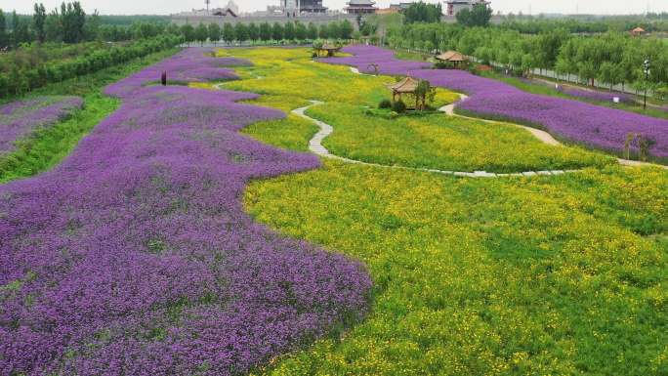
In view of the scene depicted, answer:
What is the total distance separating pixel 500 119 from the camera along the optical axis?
4031 centimetres

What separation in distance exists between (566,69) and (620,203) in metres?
46.3

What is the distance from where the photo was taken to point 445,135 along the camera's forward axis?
34.4 metres

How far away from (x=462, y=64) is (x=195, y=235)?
225 feet

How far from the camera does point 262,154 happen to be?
29.0m

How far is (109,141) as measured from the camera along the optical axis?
3250 cm

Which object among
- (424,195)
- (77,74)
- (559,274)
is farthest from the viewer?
(77,74)

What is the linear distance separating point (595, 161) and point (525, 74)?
4911 centimetres

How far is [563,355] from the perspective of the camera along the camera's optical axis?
473 inches

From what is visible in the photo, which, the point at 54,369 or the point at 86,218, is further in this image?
the point at 86,218

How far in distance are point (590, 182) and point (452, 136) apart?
1100cm

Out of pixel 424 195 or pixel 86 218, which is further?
pixel 424 195

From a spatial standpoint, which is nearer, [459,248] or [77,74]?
[459,248]

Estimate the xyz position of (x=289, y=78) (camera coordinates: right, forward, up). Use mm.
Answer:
(-5897, 68125, 14517)

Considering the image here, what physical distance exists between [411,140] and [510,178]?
9657 millimetres

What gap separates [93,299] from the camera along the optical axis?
1372 centimetres

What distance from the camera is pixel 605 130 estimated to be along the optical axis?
33.2m

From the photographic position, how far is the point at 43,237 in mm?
17812

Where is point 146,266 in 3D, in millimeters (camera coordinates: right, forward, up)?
(-5656, 15523, -2363)

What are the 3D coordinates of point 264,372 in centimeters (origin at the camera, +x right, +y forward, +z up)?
(-155, 1140, -410)

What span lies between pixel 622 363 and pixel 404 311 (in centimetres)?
518

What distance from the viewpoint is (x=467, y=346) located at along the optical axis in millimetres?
12258

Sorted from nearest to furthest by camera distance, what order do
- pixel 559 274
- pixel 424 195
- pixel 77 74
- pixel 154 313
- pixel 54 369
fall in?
1. pixel 54 369
2. pixel 154 313
3. pixel 559 274
4. pixel 424 195
5. pixel 77 74
